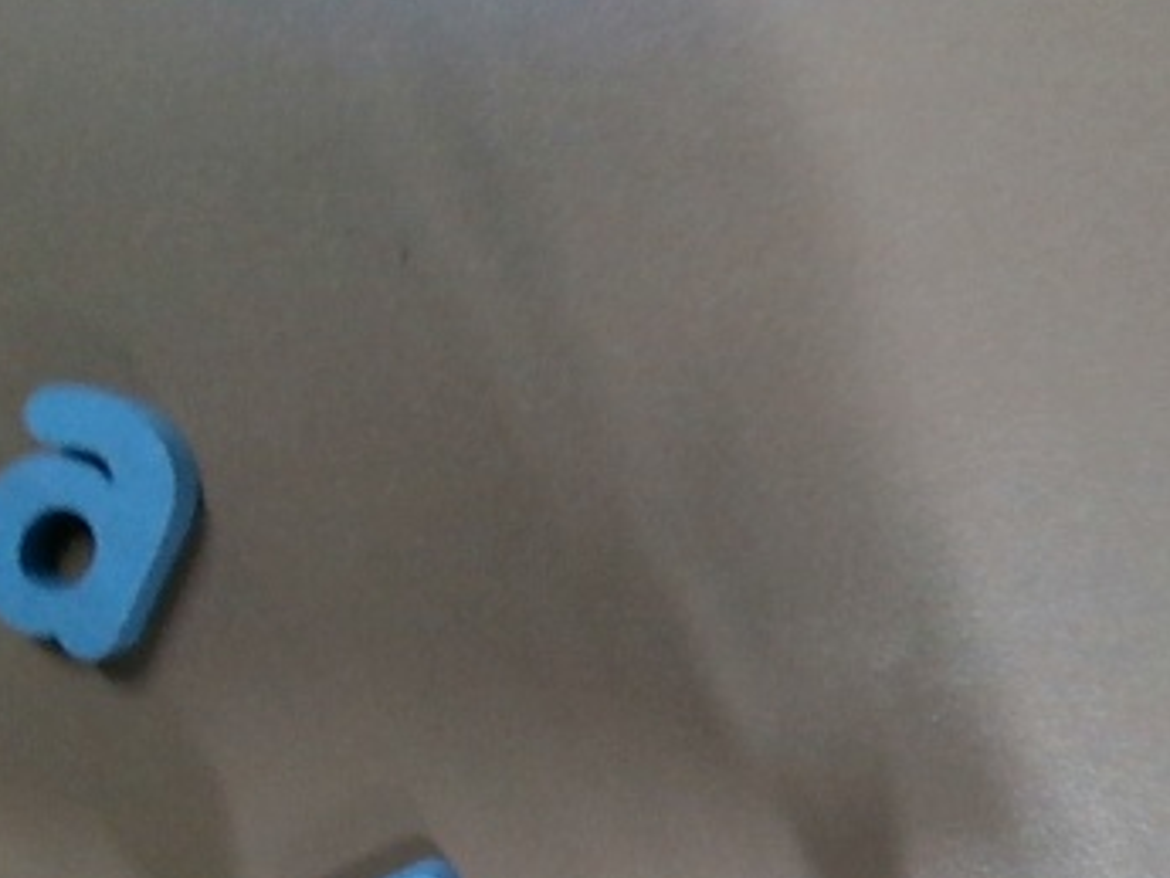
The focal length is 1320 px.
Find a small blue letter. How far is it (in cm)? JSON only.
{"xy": [117, 469], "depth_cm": 17.1}
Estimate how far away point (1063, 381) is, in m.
0.178
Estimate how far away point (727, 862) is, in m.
0.184
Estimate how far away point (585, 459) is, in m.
0.178
